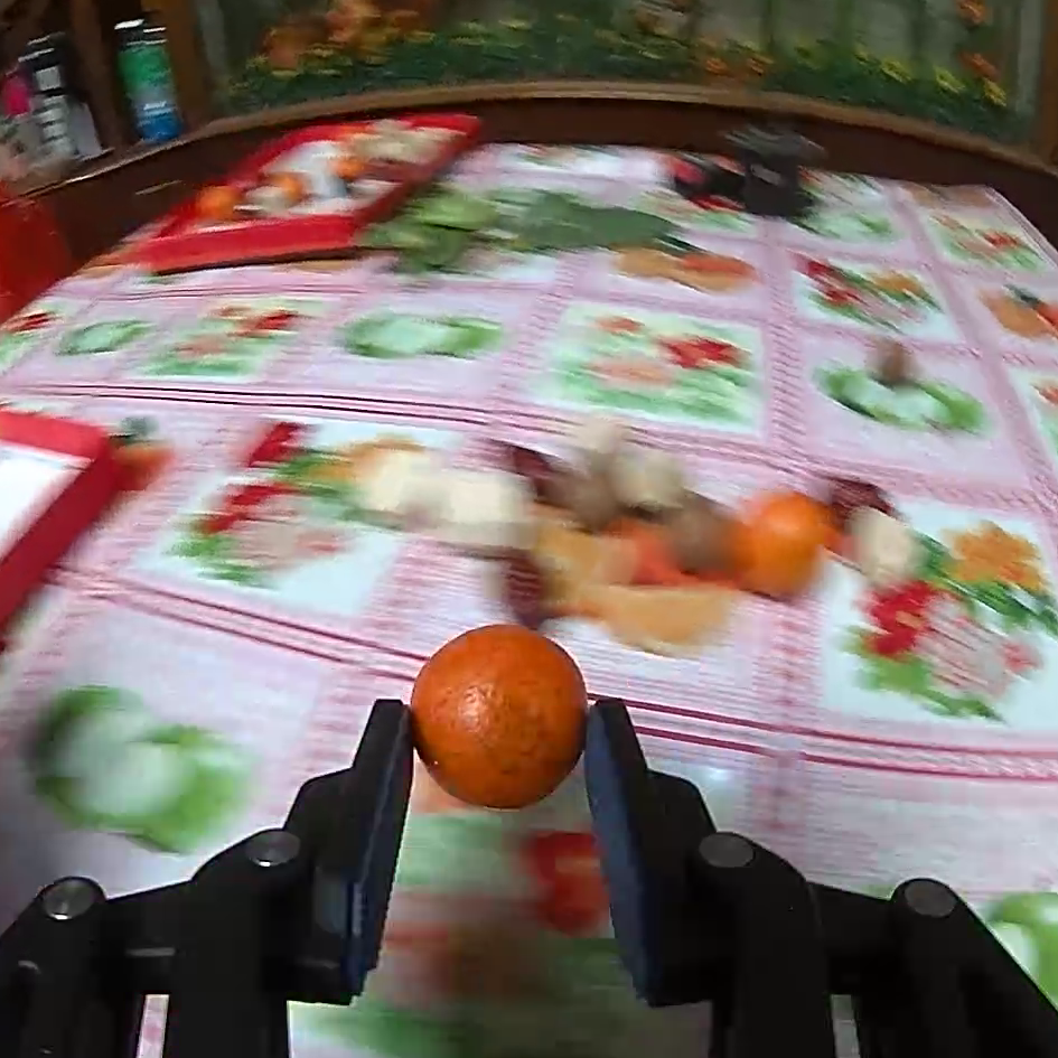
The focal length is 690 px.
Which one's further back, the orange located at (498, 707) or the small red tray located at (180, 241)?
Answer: the small red tray
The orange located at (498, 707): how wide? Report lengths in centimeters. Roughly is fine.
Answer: 3 cm
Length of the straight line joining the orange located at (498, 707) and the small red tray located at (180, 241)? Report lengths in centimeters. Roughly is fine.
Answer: 45 cm
